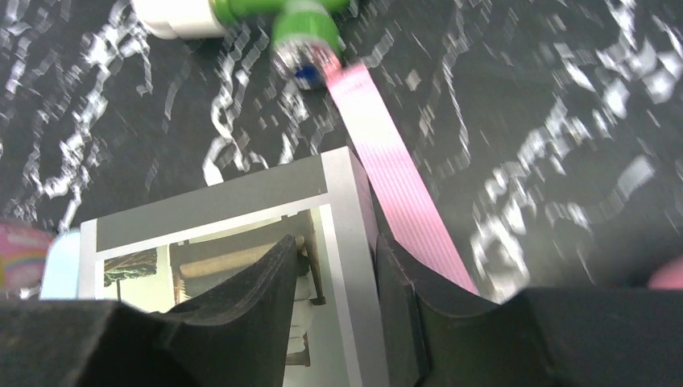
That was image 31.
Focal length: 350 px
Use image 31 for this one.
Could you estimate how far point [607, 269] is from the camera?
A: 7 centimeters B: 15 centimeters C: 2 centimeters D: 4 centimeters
B
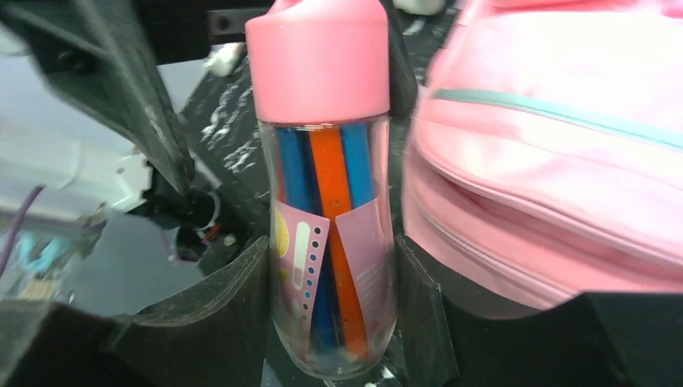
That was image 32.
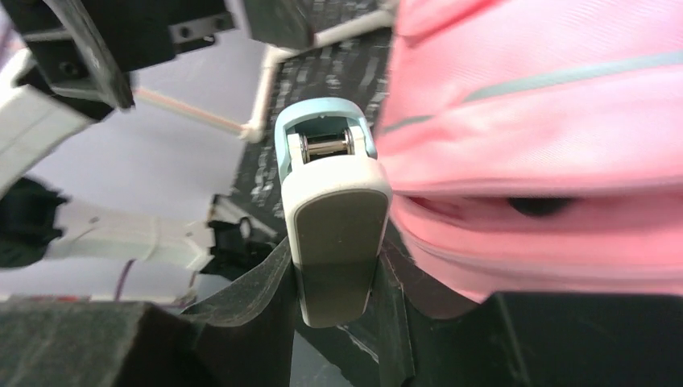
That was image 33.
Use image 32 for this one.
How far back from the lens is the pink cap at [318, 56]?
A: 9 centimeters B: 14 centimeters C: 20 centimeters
A
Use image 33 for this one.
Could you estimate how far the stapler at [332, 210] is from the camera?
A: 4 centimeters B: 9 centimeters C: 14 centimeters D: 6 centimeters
B
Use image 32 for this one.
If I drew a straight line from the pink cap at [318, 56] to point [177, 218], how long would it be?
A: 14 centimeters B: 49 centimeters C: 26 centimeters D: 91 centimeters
B
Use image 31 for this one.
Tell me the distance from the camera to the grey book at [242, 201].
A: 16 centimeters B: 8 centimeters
A
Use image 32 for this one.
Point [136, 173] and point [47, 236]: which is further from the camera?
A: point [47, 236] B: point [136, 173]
A
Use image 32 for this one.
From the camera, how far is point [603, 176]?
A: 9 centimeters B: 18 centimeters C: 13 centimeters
B
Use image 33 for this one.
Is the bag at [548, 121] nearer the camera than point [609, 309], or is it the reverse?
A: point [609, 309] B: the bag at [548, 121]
A
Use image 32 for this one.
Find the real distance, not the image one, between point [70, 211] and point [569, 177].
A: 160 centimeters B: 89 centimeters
B
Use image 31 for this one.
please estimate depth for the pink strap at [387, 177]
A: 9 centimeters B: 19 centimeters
B
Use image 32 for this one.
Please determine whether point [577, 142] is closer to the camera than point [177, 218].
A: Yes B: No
A
